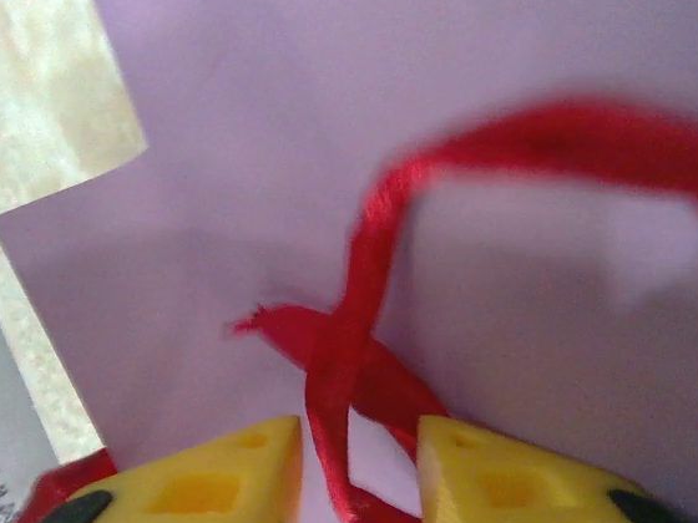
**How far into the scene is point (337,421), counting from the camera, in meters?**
Roughly 0.096 meters from the viewpoint.

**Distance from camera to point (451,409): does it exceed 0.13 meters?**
Nope.

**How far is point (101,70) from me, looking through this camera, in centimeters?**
Maybe 18.8 centimeters.

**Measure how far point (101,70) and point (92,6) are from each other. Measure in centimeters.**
Best guess: 2.2 centimeters.

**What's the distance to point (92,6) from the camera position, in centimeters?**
It's 17.7 centimeters away.

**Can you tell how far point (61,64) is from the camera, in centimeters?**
It's 20.7 centimeters away.

